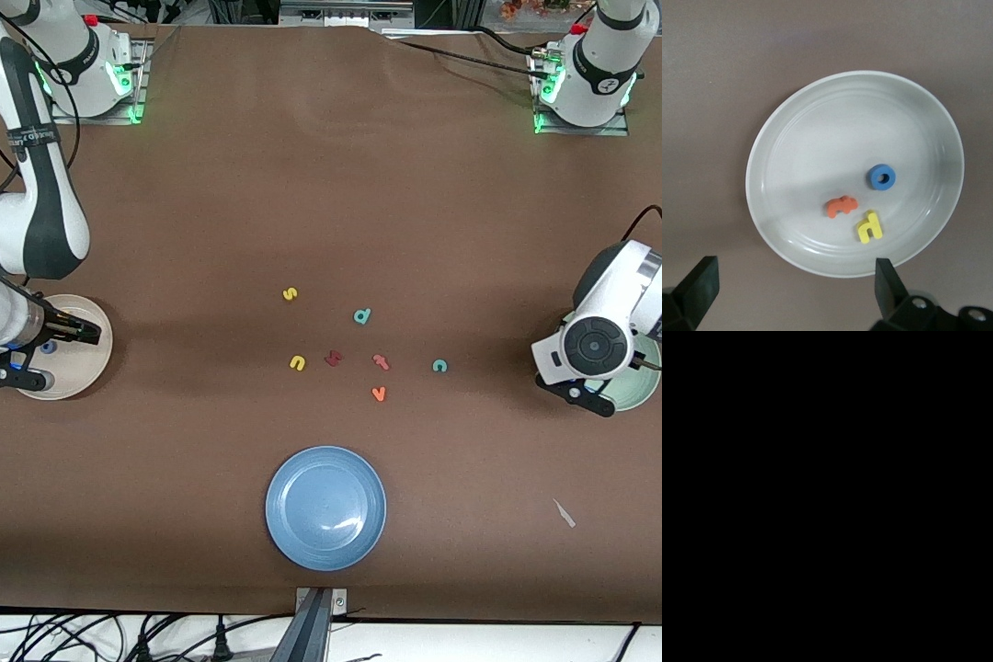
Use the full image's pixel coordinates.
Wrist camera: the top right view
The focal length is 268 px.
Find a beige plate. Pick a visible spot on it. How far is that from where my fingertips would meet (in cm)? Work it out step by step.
Where the fingertips would meet: pixel (799, 263), depth: about 16.4 cm
Beige plate: pixel (801, 138), depth: about 23.9 cm
Ahead = object depth - fingertip depth = 23.9 - 16.4 = 7.5 cm
Right of the fingertips: about -0.3 cm
Down from the fingertips: about -8.5 cm
Straight-line distance = sqrt(ahead^2 + right^2 + down^2) = sqrt(7.5^2 + (-0.3)^2 + (-8.5)^2) = 11.3 cm
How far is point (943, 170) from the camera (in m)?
0.253
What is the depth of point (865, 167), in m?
0.257
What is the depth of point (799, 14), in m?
0.214
